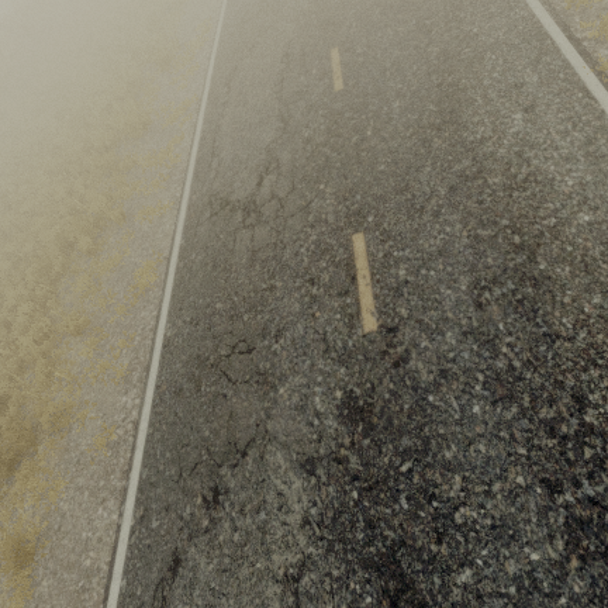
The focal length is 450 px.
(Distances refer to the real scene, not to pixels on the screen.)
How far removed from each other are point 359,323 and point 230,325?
6.92 ft

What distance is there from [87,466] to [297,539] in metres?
3.89

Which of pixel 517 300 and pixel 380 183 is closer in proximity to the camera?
pixel 517 300

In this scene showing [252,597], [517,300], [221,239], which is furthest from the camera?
[221,239]

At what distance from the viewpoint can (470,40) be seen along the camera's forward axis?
28.7 feet

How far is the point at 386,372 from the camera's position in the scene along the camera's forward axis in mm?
5601

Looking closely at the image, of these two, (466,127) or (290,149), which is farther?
(290,149)

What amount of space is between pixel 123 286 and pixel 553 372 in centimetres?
766

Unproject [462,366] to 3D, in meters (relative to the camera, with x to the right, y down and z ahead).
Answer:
(1.76, 0.72, 5.33)

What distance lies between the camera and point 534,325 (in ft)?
17.5

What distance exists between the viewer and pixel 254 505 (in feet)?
17.3

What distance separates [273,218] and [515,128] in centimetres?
393

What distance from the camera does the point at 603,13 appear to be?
8149 millimetres

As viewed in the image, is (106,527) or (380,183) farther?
(380,183)

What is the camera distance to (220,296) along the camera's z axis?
295 inches

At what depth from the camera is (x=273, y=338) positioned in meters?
6.53

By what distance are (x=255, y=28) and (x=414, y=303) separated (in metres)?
11.0

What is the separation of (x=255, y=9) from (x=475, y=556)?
15161 mm

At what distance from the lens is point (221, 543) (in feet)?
17.0

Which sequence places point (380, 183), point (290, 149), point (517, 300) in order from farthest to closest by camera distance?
point (290, 149) → point (380, 183) → point (517, 300)

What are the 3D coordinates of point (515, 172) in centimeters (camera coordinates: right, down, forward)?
(289, -182, 665)

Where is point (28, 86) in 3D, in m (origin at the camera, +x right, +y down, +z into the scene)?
(-12.61, -9.92, 19.47)

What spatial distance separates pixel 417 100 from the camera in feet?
27.2
